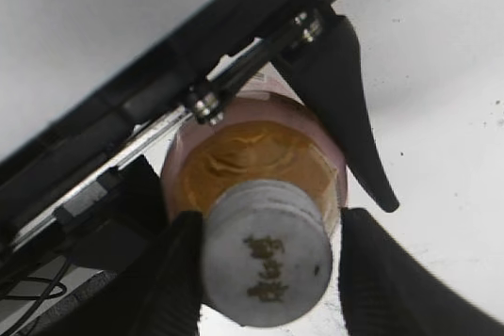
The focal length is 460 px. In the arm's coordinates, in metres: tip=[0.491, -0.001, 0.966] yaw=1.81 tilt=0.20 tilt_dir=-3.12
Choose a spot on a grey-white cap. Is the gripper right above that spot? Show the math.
Grey-white cap: at (268, 264)
Where the gripper would land: (275, 245)
Gap right in the image ≈ -0.003 m
Gap up in the image ≈ 0.006 m, ignoring height (the point only appears below the landing spot because of the viewpoint)
Image right, in the arm's axes = (cos(yaw), sin(yaw)) = (cos(1.81), sin(1.81)) = (-0.237, 0.972)
Image up, in the arm's axes = (-sin(yaw), cos(yaw)) = (-0.972, -0.237)
Move = gap right × image right + gap up × image up = -0.003 × (-0.237, 0.972) + 0.006 × (-0.972, -0.237) = (-0.005, -0.004) m
New position = tip + move = (0.491, -0.001) + (-0.005, -0.004) = (0.486, -0.005) m
Distance to move = √((-0.005)² + (-0.004)²) = 0.006 m
Lined up (within 0.02 m)? 0.006 < 0.02, so yes
